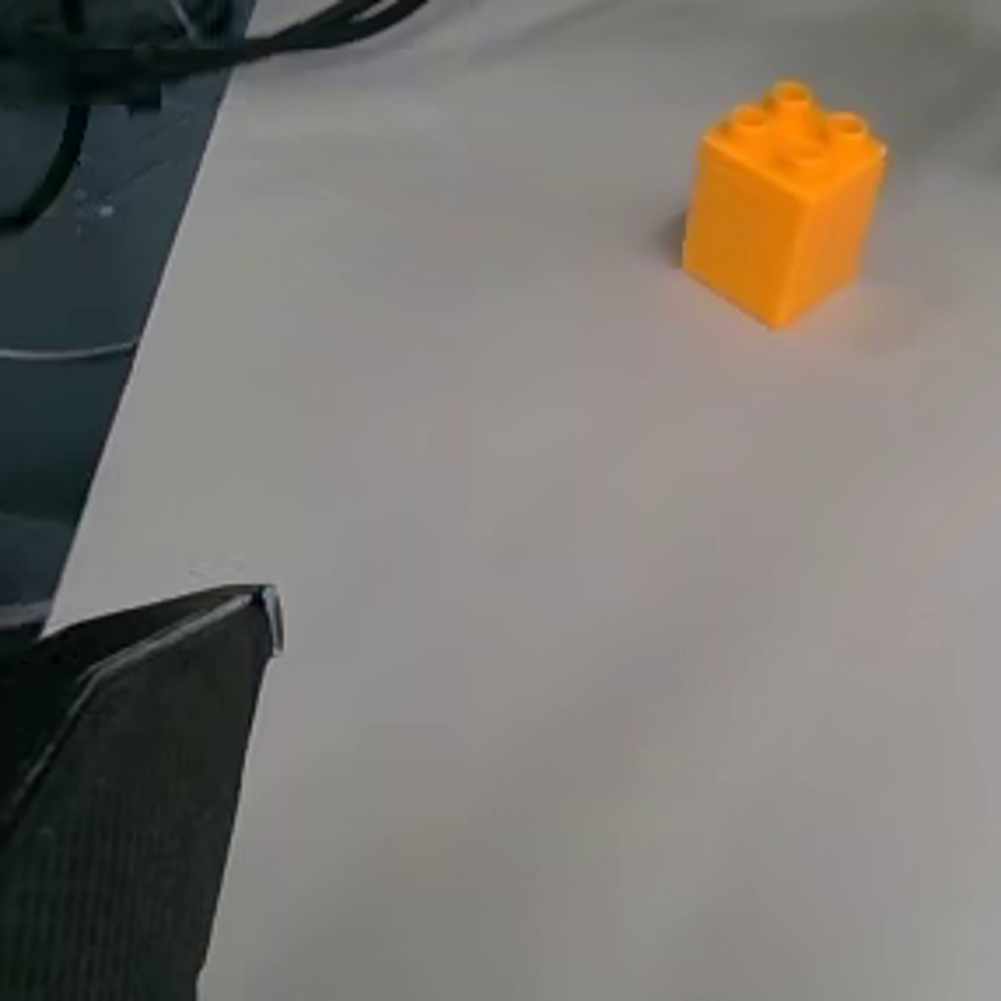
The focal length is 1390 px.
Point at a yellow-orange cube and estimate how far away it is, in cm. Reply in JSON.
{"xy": [789, 166], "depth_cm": 29.5}
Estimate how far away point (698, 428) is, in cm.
29.6
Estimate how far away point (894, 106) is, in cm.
38.0
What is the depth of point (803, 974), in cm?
21.6
